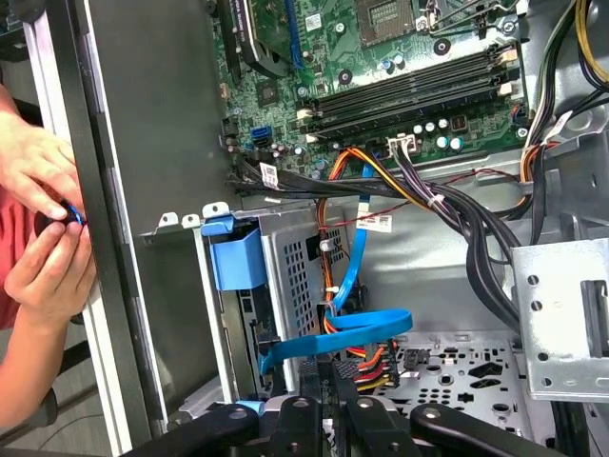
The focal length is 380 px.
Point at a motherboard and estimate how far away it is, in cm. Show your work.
Position in the image: (322, 76)
Edge pixels: (220, 89), (524, 89)
Size in pixels = 524 - 220 = 304 px
Actual size ~ 24.8 cm
Depth = focal length * actual size / size in pixels = 380 * 24.8 / 304 = 31.0 cm
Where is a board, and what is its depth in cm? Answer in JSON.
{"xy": [261, 102], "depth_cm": 33.8}
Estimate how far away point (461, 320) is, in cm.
30.8
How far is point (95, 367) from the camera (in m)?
0.509
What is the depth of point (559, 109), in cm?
25.5
